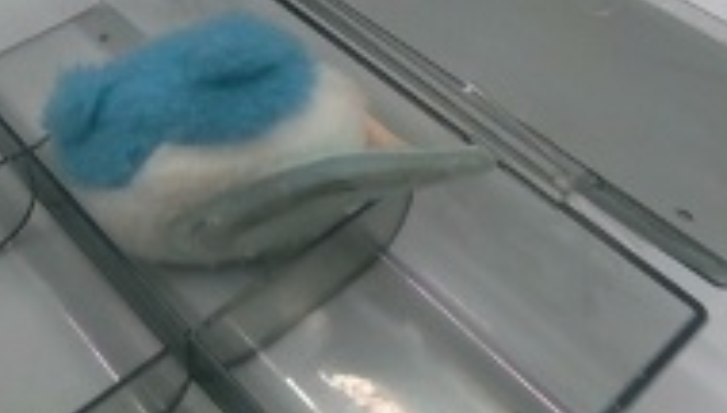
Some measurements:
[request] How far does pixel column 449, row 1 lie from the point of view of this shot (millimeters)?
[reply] 258
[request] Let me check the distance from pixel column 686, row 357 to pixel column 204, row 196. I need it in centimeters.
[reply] 11.2
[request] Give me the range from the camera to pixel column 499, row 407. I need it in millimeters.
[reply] 177
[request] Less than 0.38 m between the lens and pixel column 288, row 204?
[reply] yes
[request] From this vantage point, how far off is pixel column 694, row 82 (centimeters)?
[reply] 24.3
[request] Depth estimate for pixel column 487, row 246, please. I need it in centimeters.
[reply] 17.8
